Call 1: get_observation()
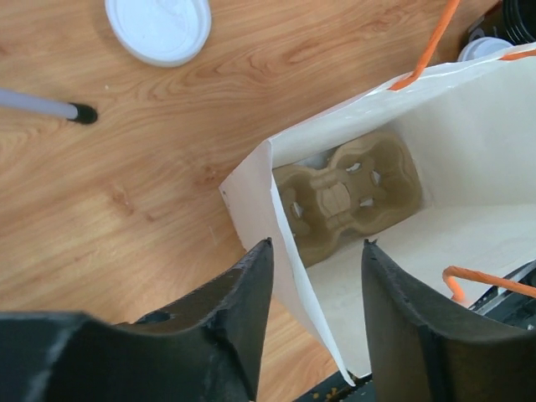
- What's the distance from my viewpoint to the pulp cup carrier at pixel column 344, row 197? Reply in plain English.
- Its depth is about 418 millimeters.
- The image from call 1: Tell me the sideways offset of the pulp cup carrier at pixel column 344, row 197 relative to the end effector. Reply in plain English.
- Maybe 28 millimeters right.
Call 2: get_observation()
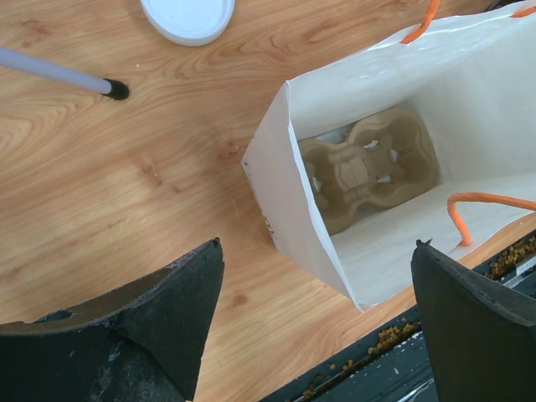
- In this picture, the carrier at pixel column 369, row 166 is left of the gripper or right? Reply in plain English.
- Looks like right.
